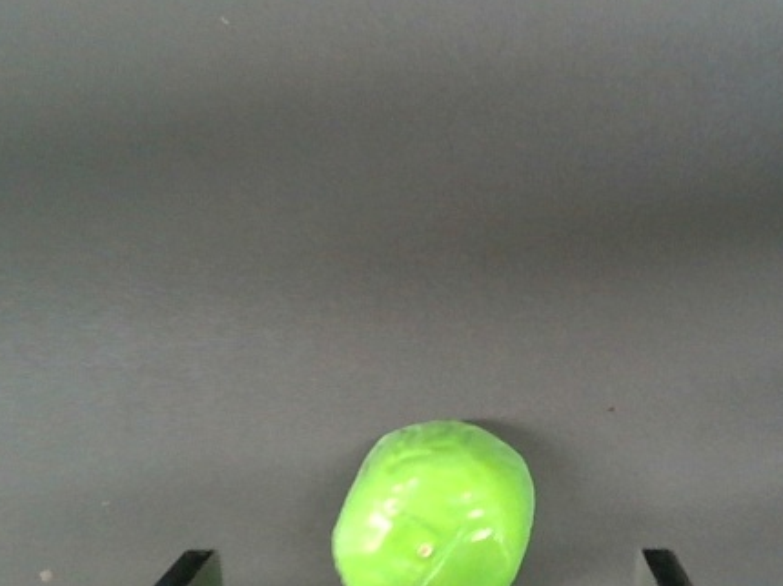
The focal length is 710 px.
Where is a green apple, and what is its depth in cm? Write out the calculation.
Pixel: (434, 525)
Endpoints: (350, 488), (519, 569)
Span in the image = √((519 - 350)² + (569 - 488)²) = 187 px
Physical span ≈ 6.2 cm
Distance = focal length × physical span / span in the image = 710 × 6.2 / 187 = 23.5 cm
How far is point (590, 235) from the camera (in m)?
0.288
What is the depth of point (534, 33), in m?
0.291
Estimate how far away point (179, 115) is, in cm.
29.6
